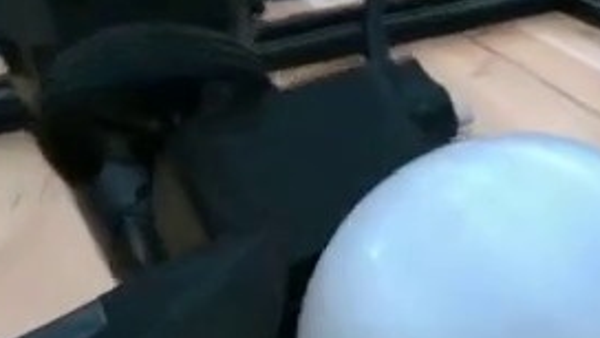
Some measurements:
Question: Work out how far the spot at [197, 140] is from the camera's viewpoint. Use millimeters. Leave out the unit.
Answer: 150

Question: Which of the two, the spot at [25, 308] or the spot at [305, 182], is further from the camera?
Answer: spot at [25, 308]

Question: Distance from camera to the spot at [95, 268]: does it exceed 700 mm?
Answer: no

Question: Compute the depth of the spot at [212, 20] in camera coordinates. Use millimeters. Leave out the unit.
Answer: 163

